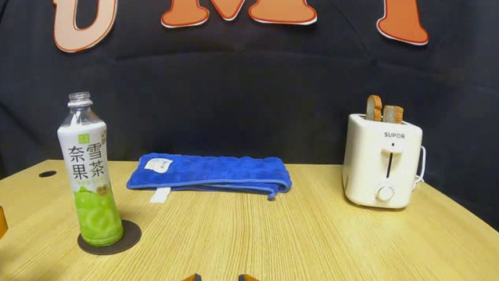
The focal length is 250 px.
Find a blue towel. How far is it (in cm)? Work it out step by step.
Pixel: (195, 172)
Edge pixels: (132, 173), (290, 179)
Apparent span = √((290 - 132)² + (179 - 173)²) = 158 px
Real span ≈ 34.2 cm
Depth = focal length × real span / apparent span = 250 × 34.2 / 158 = 54.1 cm
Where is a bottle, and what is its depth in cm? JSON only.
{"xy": [84, 127], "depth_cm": 23.7}
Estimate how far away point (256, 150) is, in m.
0.635
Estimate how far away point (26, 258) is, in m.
0.241
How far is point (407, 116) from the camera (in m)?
0.517
